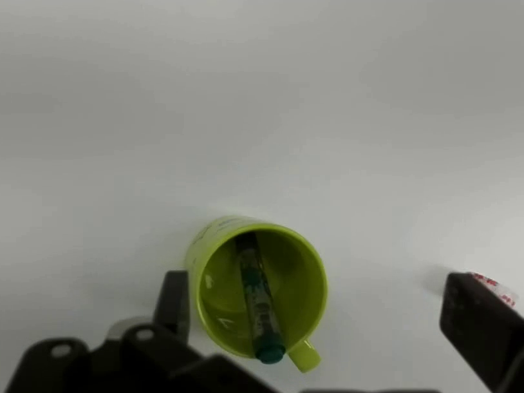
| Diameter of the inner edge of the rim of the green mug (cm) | 7.9 |
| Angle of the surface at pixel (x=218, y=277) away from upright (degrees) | 86 |
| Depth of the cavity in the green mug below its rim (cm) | 8.7 |
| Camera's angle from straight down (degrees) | 13 |
